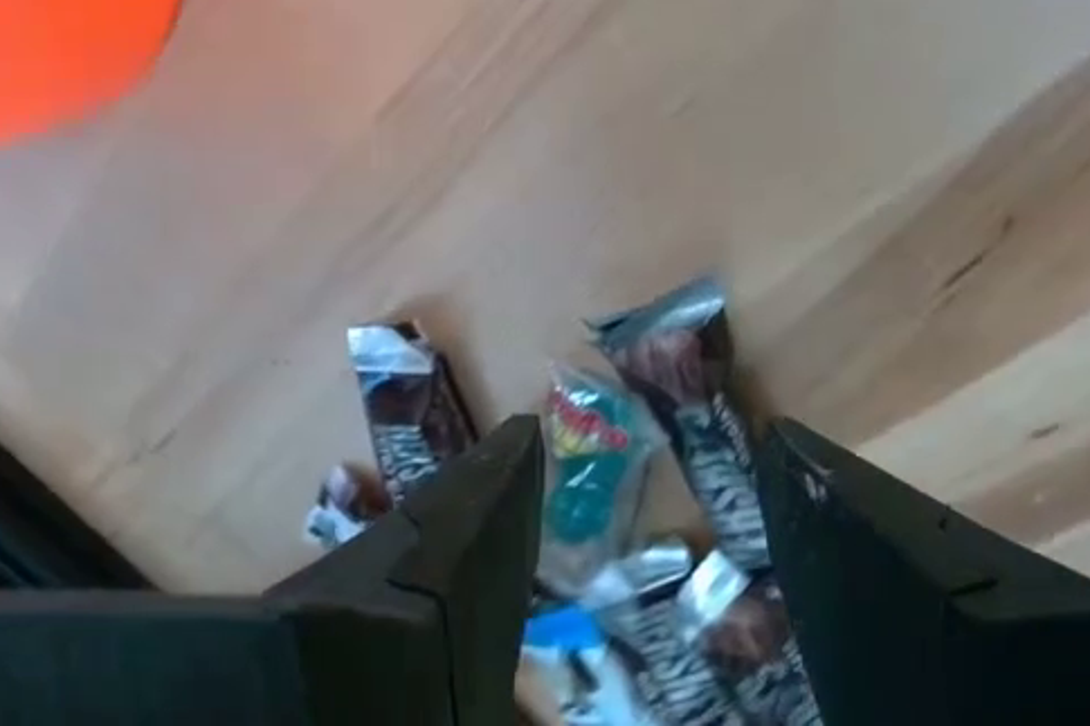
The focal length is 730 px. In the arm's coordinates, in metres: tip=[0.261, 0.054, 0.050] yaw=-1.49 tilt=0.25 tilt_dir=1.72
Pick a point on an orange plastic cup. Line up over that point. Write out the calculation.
Orange plastic cup: pixel (19, 3)
Where the gripper would land: (704, 318)
Gap right in the image ~ -0.124 m
Gap up in the image ~ 0.065 m
Image right, in the arm's axes = (cos(yaw), sin(yaw)) = (cos(-1.49), sin(-1.49)) = (0.081, -0.997)
Image up, in the arm's axes = (-sin(yaw), cos(yaw)) = (0.997, 0.081)
Move = gap right * image right + gap up * image up = -0.124 * (0.081, -0.997) + 0.065 * (0.997, 0.081) = (0.055, 0.129) m
Target = tip + move = (0.261, 0.054) + (0.055, 0.129) = (0.316, 0.183) m
Distance to move = sqrt(0.055**2 + 0.129**2) = 0.140 m
Lined up before moving (within 0.02 m)? 0.140 >= 0.02, so no
